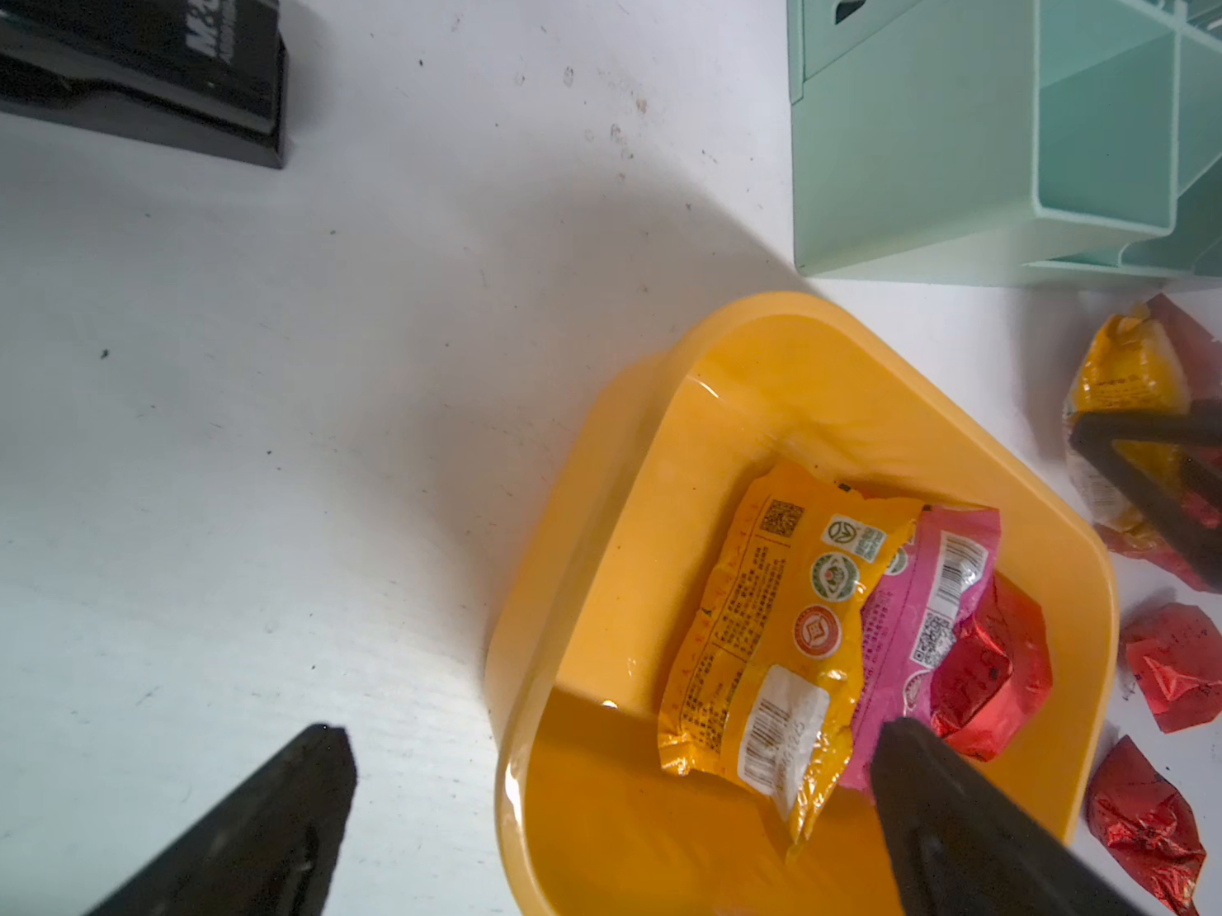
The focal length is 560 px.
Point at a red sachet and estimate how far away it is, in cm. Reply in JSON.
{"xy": [1140, 815], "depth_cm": 32.5}
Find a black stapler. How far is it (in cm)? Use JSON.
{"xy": [117, 38], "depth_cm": 10.5}
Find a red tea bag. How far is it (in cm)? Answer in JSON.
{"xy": [992, 681], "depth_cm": 21.2}
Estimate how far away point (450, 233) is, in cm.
16.6
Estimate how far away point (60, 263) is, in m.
0.128
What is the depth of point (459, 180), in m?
0.166
